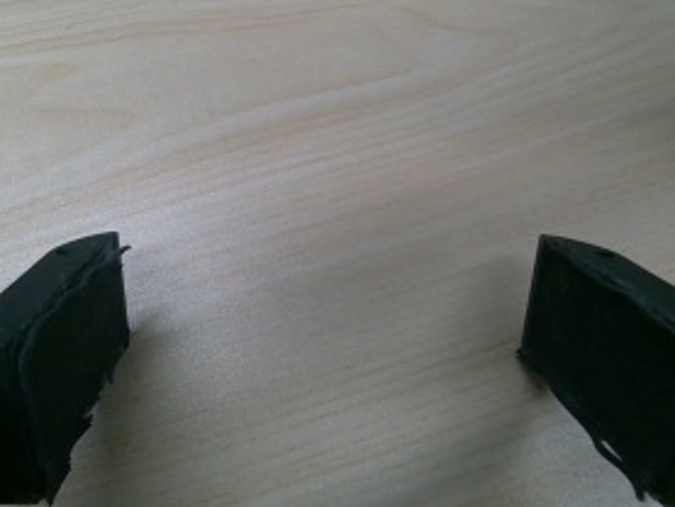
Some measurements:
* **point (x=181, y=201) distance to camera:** 12 centimeters
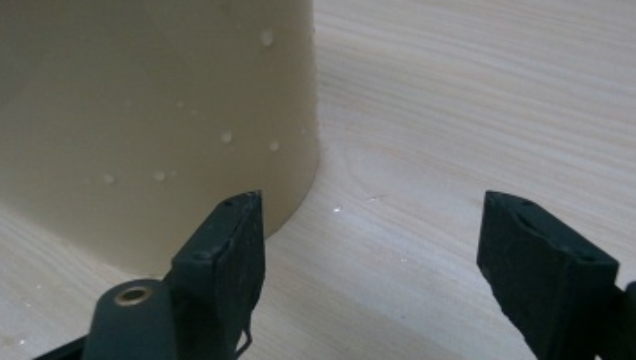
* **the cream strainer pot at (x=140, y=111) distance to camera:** 10 centimeters
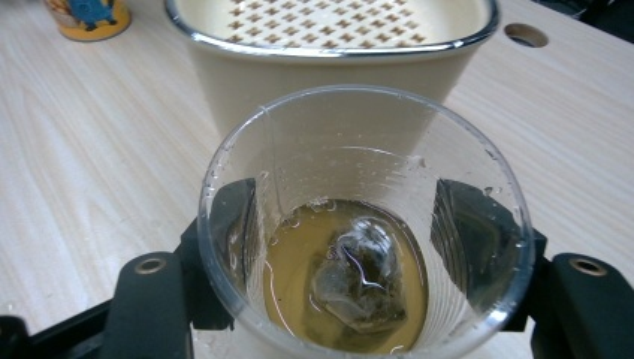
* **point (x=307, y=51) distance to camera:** 11 centimeters
